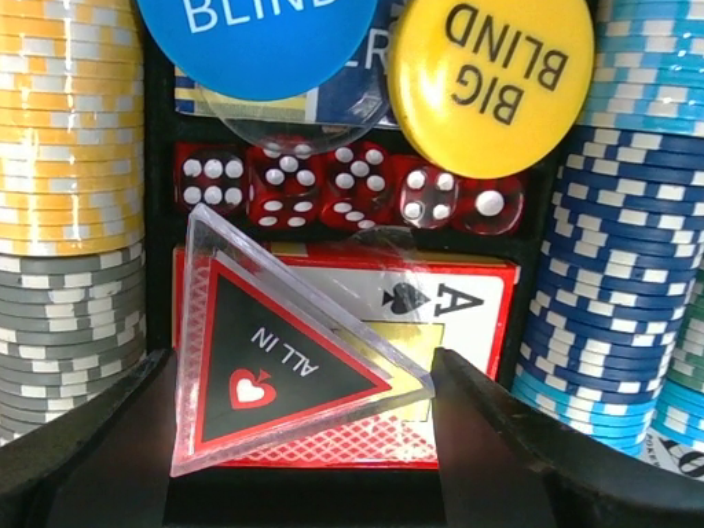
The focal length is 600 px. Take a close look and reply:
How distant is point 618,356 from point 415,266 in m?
0.06

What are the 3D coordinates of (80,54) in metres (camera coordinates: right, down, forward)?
(-0.053, -0.041, 0.115)

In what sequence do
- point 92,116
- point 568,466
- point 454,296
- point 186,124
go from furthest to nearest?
point 454,296 → point 186,124 → point 92,116 → point 568,466

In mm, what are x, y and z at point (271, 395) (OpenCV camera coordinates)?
(-21, 34, 151)

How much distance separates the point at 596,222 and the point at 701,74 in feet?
0.12

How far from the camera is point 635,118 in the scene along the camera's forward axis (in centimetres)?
14.0

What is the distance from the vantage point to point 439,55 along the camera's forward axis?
13.3 cm

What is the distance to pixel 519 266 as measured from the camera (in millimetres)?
164

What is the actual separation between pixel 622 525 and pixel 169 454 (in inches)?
3.90

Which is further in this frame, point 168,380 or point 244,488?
point 244,488

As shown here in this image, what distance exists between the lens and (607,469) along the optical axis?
0.08 m

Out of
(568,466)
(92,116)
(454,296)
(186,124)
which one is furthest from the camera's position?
(454,296)

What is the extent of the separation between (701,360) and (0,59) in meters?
0.19

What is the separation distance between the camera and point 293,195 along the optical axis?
0.479ft

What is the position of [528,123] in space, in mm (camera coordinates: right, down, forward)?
(41, -33, 144)

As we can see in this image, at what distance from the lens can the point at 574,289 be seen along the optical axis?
0.15m

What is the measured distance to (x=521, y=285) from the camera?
16.7cm

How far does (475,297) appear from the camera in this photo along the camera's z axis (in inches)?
6.40

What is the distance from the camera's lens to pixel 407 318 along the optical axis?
16.1 centimetres

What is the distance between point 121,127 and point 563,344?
12.1cm

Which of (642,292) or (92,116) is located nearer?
(92,116)

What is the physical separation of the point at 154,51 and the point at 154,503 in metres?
0.10

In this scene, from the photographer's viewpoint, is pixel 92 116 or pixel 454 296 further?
pixel 454 296
